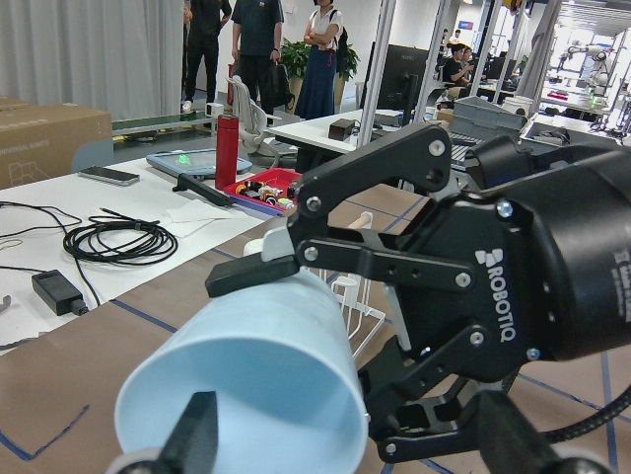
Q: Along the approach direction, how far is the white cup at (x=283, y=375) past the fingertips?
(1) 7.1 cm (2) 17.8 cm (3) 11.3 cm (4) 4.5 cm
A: 4
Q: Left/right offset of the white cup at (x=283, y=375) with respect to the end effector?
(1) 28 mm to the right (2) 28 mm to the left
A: 2
